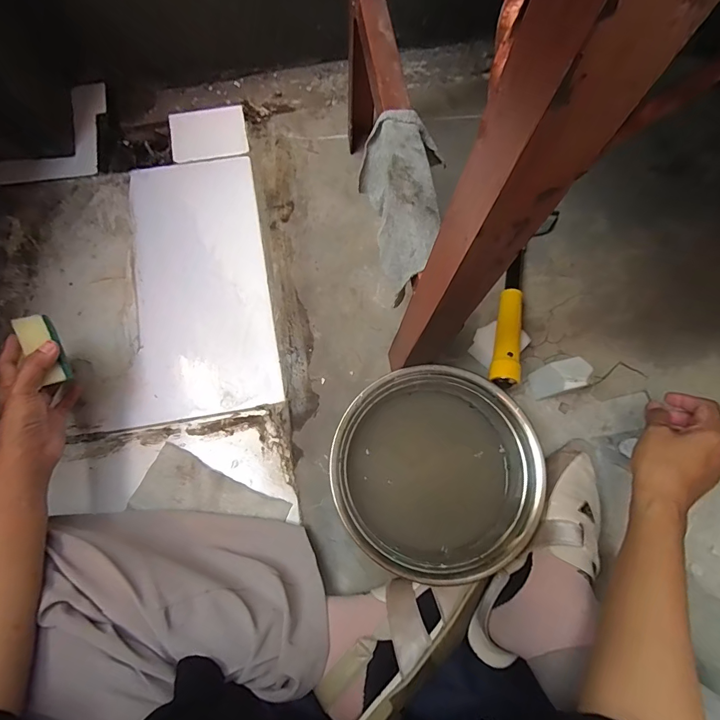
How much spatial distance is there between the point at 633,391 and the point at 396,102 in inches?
17.98

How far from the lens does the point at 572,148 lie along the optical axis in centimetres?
16.6

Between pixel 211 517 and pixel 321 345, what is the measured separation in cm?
26.1

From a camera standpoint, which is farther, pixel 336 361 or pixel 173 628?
pixel 336 361

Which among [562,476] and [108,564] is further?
[562,476]

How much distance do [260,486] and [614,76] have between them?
482 mm

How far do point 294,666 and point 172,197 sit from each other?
0.62 m

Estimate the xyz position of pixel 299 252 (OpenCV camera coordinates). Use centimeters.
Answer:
(-9.0, -15.4, 58.8)

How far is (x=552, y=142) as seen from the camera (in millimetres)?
159

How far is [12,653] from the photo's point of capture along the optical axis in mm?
293

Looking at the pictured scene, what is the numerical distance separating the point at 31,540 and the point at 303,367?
0.34m

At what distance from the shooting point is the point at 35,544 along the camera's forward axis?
342 millimetres

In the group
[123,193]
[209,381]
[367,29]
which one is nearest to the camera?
[367,29]

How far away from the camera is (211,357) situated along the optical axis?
0.53 metres

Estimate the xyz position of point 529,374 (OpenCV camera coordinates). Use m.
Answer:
(0.223, 0.021, 0.546)

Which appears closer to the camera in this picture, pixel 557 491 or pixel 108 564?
pixel 108 564

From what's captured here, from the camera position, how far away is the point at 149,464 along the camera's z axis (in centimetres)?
48.4

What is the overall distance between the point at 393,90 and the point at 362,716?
598mm

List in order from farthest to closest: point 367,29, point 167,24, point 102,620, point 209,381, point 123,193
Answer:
point 167,24 > point 123,193 > point 209,381 > point 367,29 > point 102,620

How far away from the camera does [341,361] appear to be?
547 millimetres

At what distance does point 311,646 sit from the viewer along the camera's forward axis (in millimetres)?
387

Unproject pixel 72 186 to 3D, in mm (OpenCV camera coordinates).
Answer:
(-428, -256, 589)

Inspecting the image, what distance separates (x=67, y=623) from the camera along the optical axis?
322 millimetres
